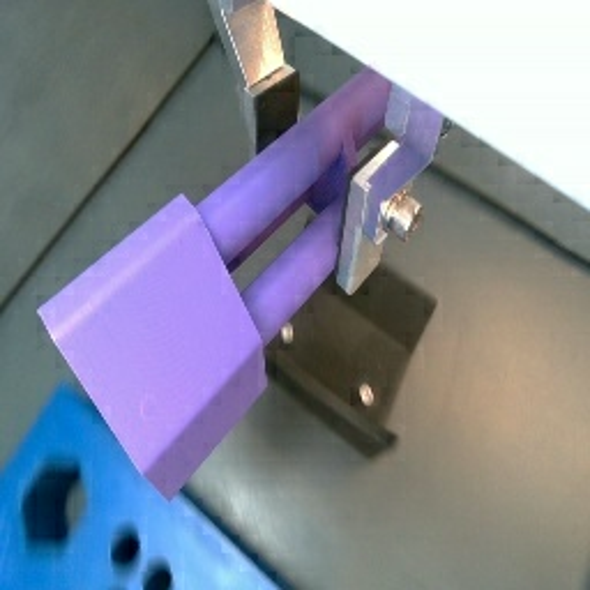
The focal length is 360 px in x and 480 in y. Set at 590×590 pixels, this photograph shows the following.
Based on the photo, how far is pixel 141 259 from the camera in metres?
0.094

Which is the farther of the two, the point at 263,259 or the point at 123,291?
the point at 263,259

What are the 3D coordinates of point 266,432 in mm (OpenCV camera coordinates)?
(-18, 82, 293)

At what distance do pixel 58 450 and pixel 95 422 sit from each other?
27mm

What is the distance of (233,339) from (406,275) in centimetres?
26.4

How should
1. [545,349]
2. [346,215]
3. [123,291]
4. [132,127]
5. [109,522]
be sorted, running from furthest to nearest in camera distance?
[132,127] > [545,349] > [109,522] > [346,215] > [123,291]

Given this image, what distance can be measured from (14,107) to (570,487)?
519mm

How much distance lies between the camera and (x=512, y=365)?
0.308 meters

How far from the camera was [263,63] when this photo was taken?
142 mm

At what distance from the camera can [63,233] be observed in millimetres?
352

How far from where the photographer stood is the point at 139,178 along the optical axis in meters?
0.372

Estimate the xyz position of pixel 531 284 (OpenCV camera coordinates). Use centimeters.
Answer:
(22.5, -0.9, 33.1)

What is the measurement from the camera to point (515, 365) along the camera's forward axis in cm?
30.8

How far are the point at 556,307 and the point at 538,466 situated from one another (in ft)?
0.367

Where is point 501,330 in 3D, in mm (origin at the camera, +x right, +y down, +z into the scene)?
(189, 22, 317)

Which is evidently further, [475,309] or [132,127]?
[132,127]

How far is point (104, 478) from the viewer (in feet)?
0.777

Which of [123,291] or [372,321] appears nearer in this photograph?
[123,291]

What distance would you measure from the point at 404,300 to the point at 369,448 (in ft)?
0.311

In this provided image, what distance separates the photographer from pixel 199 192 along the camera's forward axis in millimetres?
366

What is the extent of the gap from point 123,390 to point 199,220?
0.039m

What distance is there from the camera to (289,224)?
35.4 cm

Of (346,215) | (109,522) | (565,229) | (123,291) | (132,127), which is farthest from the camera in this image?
(132,127)
